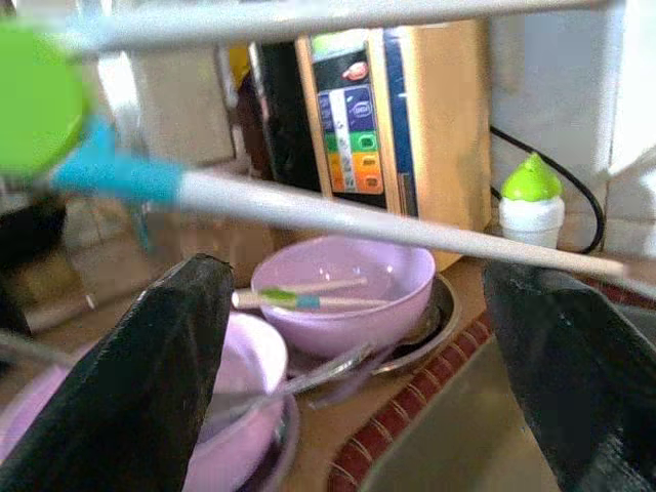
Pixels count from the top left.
Let me know the depth of the spot at (490,140). Round it. Use a full sentence. -> Looking through the camera, the spot at (490,140) is about 45 cm away.
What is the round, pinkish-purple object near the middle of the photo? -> A bowl
Depth-wise, the purple bowl near (344,291) or the spot at (516,352): which comes first? Use a full sentence. -> For the purple bowl near (344,291) versus the spot at (516,352), closer to the camera is the spot at (516,352).
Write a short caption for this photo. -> A gripper's view of a cluttered kitchen counter beside a sink.
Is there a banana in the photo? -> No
